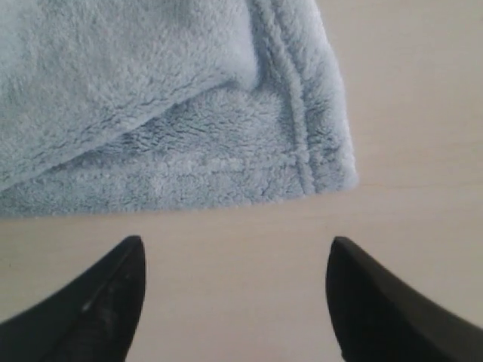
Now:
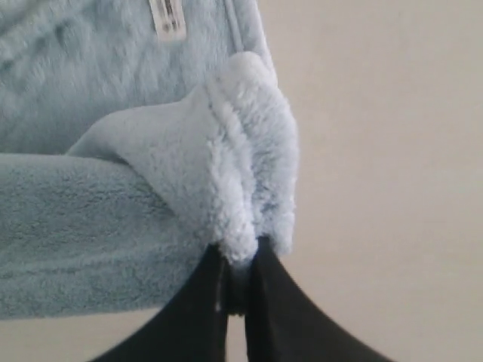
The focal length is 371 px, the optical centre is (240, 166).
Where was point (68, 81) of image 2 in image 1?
out of view
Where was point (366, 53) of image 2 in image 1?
out of view
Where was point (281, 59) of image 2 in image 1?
out of view
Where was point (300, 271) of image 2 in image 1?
[368, 175]
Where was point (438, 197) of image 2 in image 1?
out of view
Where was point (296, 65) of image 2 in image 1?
out of view
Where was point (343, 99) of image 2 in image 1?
out of view
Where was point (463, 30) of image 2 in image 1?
out of view
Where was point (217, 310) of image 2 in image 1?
on the gripper
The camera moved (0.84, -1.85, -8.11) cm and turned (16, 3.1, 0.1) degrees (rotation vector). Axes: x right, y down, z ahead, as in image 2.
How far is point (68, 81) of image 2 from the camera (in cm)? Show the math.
Match in image 1: out of view, so can't triangulate
Depth ≈ 23.2 cm
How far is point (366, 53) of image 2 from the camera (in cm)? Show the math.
Match in image 1: out of view, so can't triangulate
Depth ≈ 25.0 cm
